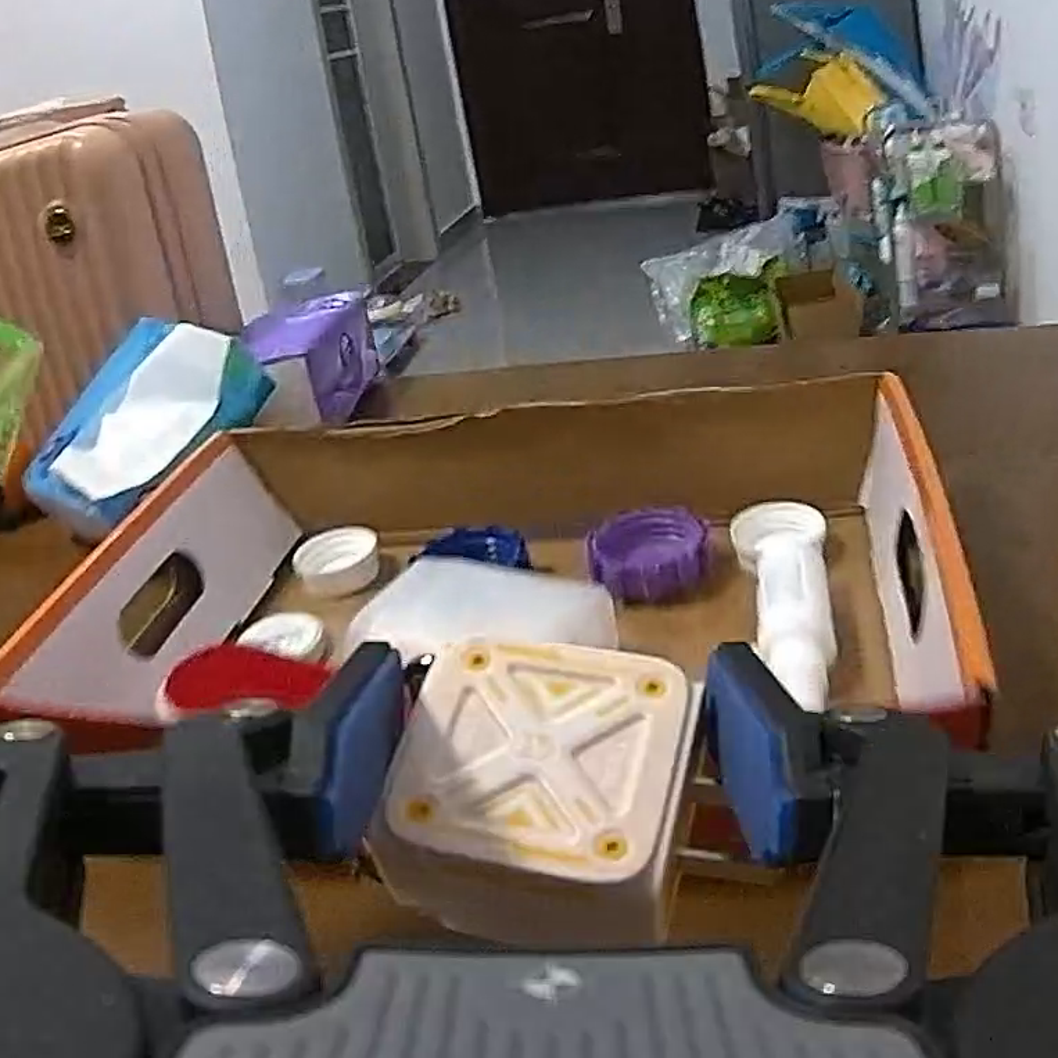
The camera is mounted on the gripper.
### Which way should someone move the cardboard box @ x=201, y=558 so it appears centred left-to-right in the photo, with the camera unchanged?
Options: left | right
right

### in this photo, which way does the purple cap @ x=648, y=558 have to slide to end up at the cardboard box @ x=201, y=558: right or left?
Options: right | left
left

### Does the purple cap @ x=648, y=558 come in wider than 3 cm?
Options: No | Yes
Yes

